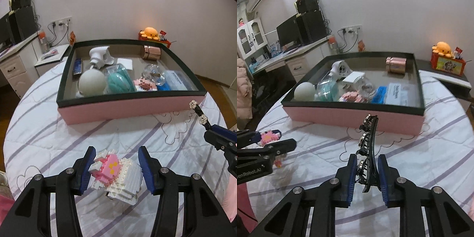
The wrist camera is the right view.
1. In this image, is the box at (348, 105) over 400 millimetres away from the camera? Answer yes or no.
No.
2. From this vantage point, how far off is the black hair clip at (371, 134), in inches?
Approximately 4.7 inches.
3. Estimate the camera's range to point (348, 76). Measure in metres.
Approximately 0.326 metres.
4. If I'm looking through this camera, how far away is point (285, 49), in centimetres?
Approximately 148.4 centimetres.
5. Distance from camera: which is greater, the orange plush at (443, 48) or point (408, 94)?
The orange plush at (443, 48).
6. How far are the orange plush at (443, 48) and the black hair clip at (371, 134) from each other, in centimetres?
Approximately 112.2 centimetres.
